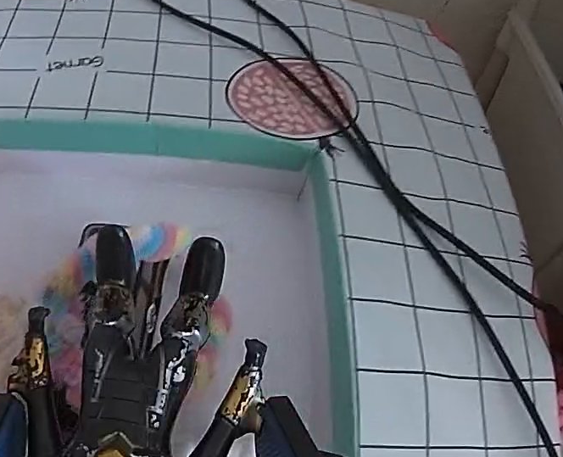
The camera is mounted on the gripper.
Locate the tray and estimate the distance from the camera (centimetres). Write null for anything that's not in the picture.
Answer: (57, 195), 19.1 cm
